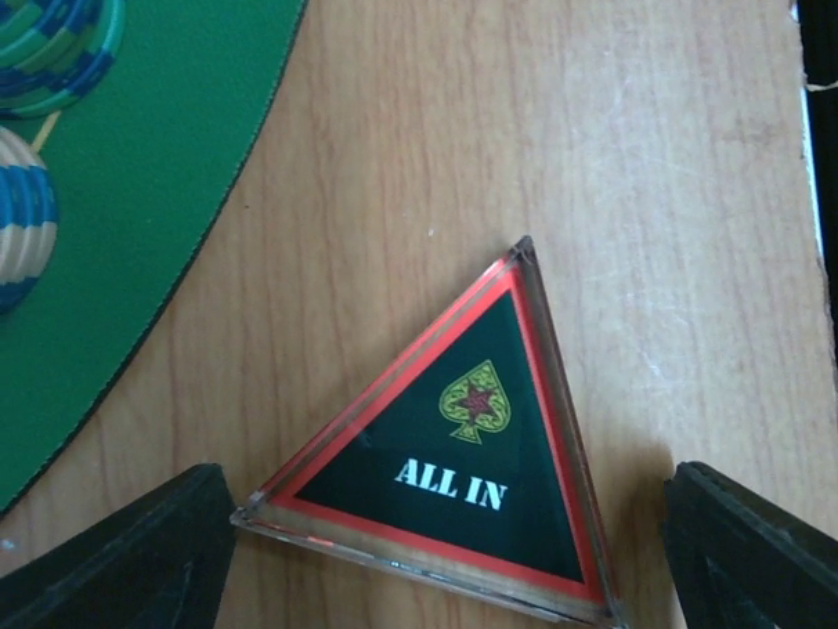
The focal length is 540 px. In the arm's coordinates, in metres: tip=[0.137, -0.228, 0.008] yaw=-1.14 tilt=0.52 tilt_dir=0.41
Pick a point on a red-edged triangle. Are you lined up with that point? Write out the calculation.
Red-edged triangle: at (450, 477)
Going straight down, the gripper lands at: (445, 497)
Error right in the picture ≈ 0.001 m
Error up in the picture ≈ 0.004 m
Picture right, in the arm's axes = (cos(yaw), sin(yaw)) = (cos(-1.14), sin(-1.14)) = (0.418, -0.909)
Picture up, in the arm's axes = (-sin(yaw), cos(yaw)) = (0.909, 0.418)
Move = error right × picture right + error up × picture up = 0.001 × (0.418, -0.909) + 0.004 × (0.909, 0.418) = (0.004, 0.001) m
Target = tip + move = (0.137, -0.228) + (0.004, 0.001) = (0.141, -0.227) m
Distance to move = √(0.004² + 0.001²) = 0.004 m
Lined up (within 0.02 m)? 0.004 < 0.02, so yes
